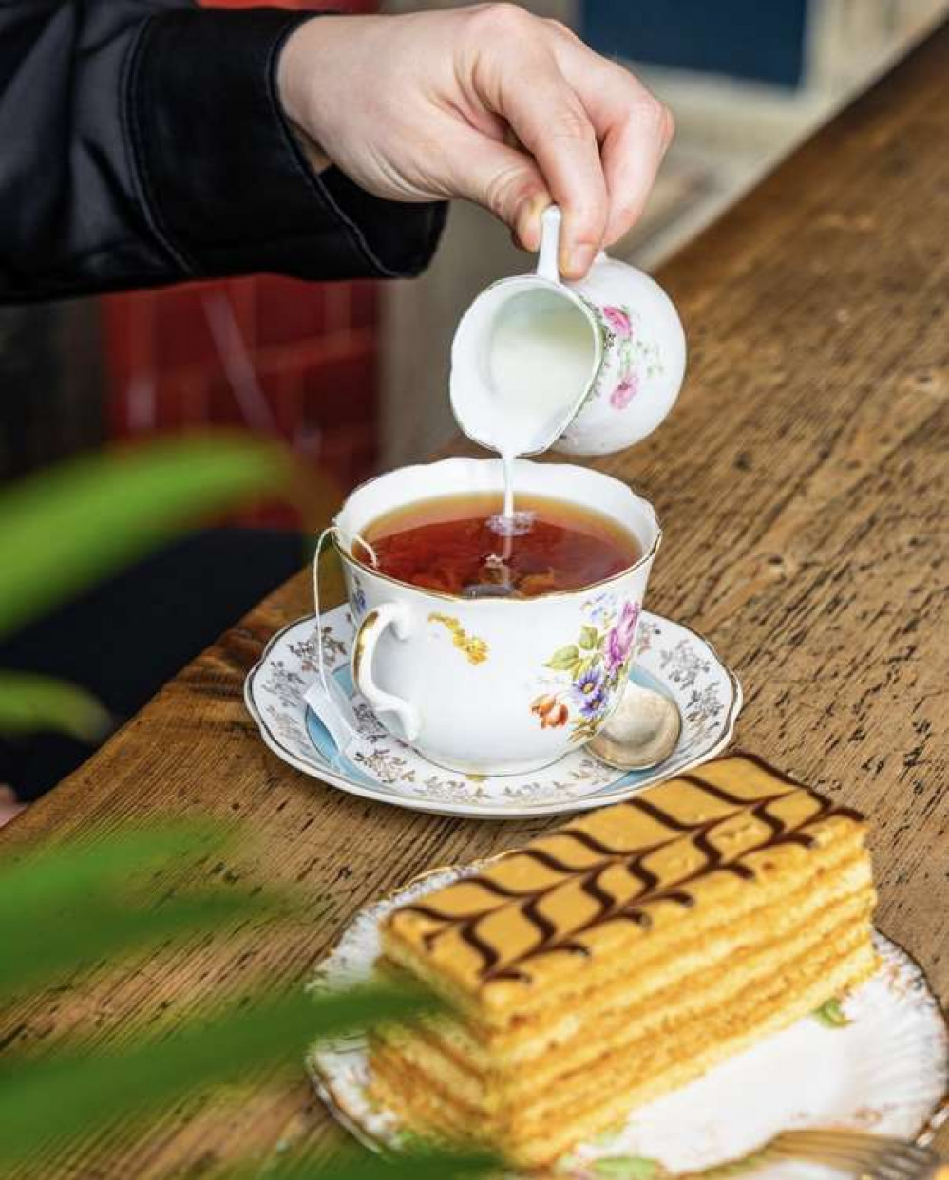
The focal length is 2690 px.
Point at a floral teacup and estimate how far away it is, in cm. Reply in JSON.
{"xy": [492, 644], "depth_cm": 74.7}
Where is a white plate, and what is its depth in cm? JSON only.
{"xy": [475, 793], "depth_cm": 76.0}
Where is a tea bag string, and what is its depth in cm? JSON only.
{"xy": [316, 590], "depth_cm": 79.4}
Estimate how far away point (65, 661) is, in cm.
109.7
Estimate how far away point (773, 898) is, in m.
0.634
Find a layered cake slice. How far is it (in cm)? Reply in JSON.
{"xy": [622, 957], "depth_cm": 60.7}
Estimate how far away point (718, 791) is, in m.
0.656
